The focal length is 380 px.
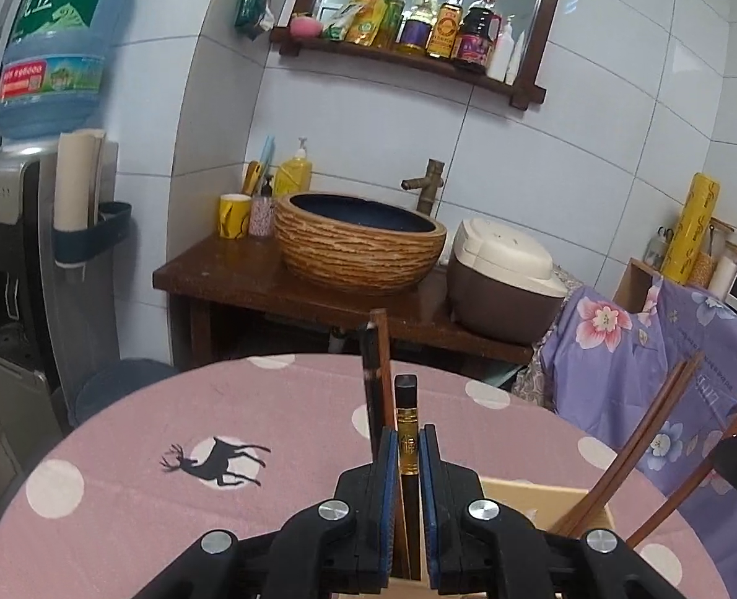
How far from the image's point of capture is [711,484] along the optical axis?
47.6cm

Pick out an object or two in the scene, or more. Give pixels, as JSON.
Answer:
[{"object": "black chopstick", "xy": [405, 414]}]

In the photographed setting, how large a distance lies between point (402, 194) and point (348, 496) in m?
1.06

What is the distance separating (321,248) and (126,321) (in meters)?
0.55

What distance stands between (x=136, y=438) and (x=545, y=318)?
0.70m

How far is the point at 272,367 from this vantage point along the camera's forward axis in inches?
19.43

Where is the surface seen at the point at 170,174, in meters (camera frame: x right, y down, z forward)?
(-0.410, -0.263, 0.679)

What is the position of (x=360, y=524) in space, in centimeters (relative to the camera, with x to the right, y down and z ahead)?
(-0.3, 4.8, 7.1)

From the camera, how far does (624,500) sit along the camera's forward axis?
13.91 inches

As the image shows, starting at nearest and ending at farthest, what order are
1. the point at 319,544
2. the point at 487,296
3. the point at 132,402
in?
the point at 319,544 < the point at 132,402 < the point at 487,296

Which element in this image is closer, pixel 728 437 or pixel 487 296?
pixel 728 437

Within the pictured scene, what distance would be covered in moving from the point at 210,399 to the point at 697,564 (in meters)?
0.64

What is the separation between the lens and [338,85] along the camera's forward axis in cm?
95.7

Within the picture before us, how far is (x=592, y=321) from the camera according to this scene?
2.311ft

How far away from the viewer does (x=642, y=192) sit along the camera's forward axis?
99.1 cm

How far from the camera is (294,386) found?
467 mm

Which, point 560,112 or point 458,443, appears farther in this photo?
point 560,112

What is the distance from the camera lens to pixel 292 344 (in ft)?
3.21
